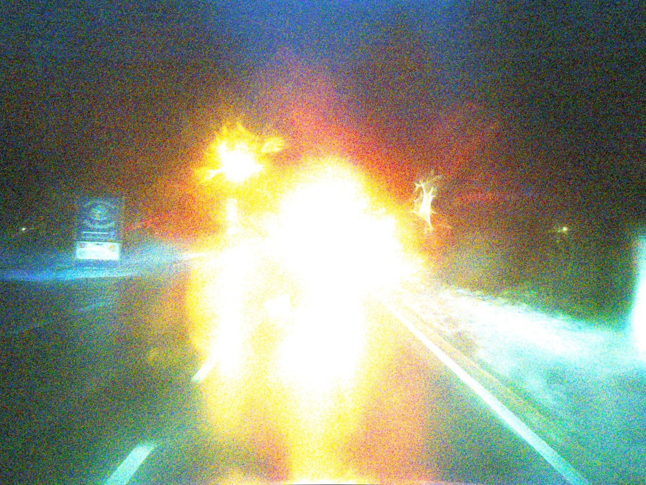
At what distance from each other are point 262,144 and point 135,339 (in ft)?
118

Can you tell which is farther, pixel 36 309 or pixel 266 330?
pixel 36 309

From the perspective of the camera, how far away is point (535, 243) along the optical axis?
24.4m

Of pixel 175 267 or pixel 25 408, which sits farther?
pixel 175 267

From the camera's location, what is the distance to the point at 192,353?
28.6ft

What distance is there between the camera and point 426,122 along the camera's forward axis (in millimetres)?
71613

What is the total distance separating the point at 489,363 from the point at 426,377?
1.01 metres

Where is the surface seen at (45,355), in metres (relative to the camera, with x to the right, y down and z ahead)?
(-3.53, 1.37, 8.35)

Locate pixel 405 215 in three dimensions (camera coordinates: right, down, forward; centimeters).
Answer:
(585, -185, 4642)

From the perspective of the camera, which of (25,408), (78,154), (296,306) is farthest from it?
(78,154)

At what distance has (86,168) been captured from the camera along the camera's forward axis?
46.2 m

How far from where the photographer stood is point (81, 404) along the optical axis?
6176 millimetres

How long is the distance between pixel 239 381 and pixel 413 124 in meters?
67.0

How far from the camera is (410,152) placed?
69052mm

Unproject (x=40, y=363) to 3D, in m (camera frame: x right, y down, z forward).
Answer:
(-3.32, 1.36, 7.70)

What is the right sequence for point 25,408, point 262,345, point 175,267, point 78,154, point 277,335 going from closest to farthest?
point 25,408
point 262,345
point 277,335
point 175,267
point 78,154

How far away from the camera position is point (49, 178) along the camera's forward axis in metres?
47.6

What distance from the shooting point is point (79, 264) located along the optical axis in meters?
23.5

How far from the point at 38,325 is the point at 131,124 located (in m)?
32.2

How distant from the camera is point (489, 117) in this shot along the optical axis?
642 inches

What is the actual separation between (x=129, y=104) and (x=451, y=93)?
30737 mm

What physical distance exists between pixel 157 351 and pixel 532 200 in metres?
20.3
